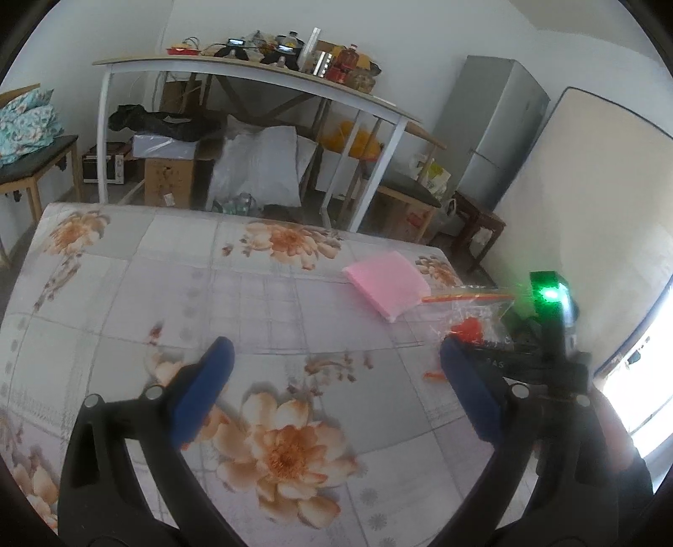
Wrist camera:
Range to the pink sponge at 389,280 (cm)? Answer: around 31.2 cm
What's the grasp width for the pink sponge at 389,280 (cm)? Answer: around 8.3 cm
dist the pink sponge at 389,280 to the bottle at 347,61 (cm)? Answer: around 118.9 cm
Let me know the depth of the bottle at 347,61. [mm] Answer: around 950 mm
